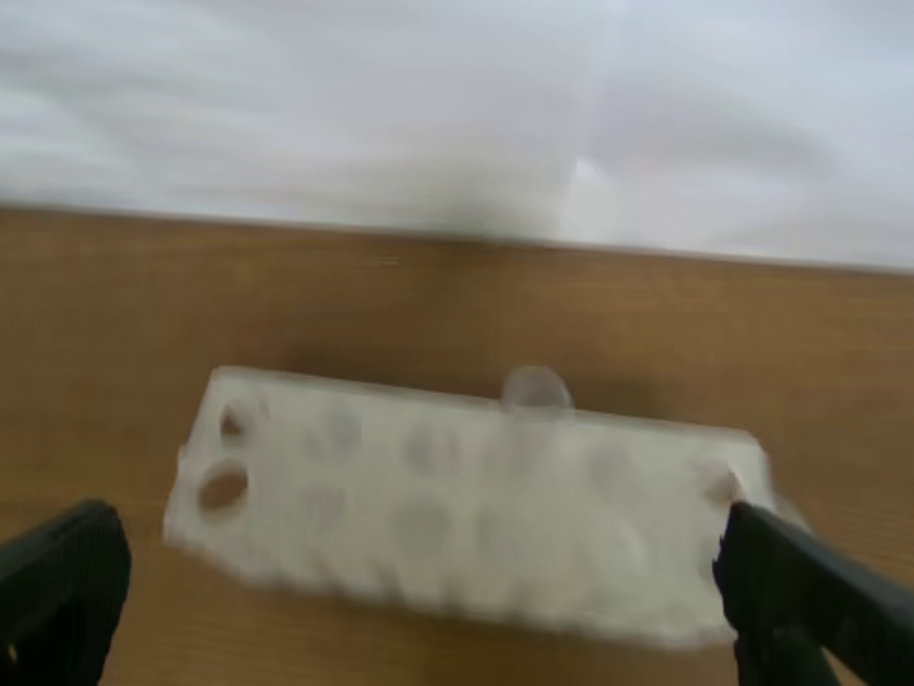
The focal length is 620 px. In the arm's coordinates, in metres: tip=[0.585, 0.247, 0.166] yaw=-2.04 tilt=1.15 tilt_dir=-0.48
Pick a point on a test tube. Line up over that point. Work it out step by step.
Test tube: pixel (537, 393)
Going straight down, the gripper lands at: (441, 648)
Offset right in the image ≈ 0.044 m
Offset up in the image ≈ 0.114 m
Image right, in the arm's axes = (cos(yaw), sin(yaw)) = (cos(-2.04), sin(-2.04)) = (-0.452, -0.892)
Image up, in the arm's axes = (-sin(yaw), cos(yaw)) = (0.892, -0.452)
Move = offset right × image right + offset up × image up = 0.044 × (-0.452, -0.892) + 0.114 × (0.892, -0.452) = (0.082, -0.091) m
Target = tip + move = (0.585, 0.247) + (0.082, -0.091) = (0.667, 0.156) m
Length of the move = √(0.082² + (-0.091)²) = 0.122 m
Lined up before the move (within 0.02 m)? 0.122 ≥ 0.02, so no
